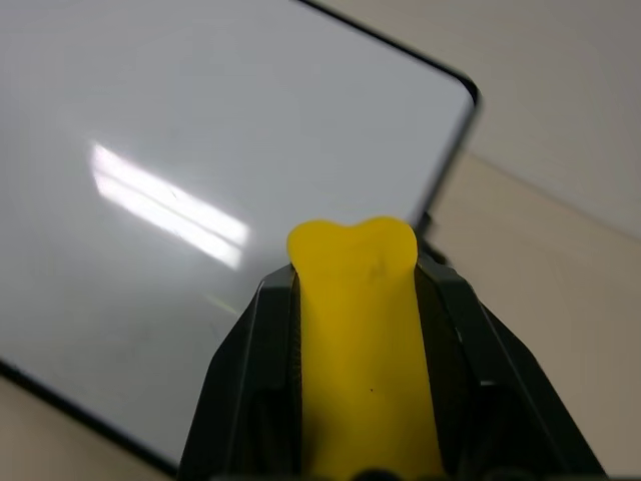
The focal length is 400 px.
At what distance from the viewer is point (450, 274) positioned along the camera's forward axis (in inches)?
3.42

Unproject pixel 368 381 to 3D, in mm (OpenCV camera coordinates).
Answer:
(11, 29, 82)

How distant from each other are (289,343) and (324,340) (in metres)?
0.02

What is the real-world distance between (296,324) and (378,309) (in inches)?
0.78

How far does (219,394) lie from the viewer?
0.203 ft

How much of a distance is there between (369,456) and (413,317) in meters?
0.03

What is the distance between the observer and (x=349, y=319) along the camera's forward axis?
8.8cm

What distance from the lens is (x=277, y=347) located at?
66mm

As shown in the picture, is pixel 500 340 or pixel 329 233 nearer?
pixel 500 340

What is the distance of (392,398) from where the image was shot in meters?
0.08

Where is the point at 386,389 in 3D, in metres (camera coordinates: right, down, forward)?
(0.014, 0.031, 0.081)

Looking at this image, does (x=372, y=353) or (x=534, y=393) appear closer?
(x=534, y=393)

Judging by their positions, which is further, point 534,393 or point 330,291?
point 330,291

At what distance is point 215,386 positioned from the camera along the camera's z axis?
0.207 feet

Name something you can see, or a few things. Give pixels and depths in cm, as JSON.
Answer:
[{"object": "yellow eraser", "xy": [357, 331], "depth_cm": 8.7}]

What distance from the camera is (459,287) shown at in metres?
0.08

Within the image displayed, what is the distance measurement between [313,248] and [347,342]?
0.02 m

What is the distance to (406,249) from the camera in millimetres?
97
